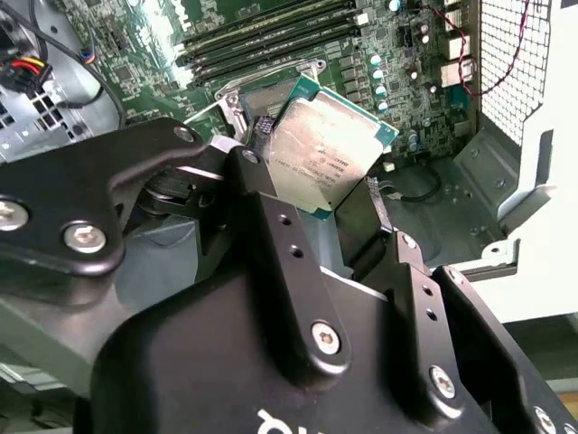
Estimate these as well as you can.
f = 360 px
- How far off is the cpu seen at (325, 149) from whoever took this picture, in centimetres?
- It's about 14 centimetres away.
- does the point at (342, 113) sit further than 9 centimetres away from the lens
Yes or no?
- Yes
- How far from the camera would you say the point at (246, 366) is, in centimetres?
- Depth: 6 centimetres.
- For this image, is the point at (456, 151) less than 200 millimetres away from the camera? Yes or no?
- No
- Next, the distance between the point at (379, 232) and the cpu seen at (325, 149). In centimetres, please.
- ~4 centimetres
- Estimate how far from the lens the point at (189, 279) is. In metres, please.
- About 0.32 metres from the camera.
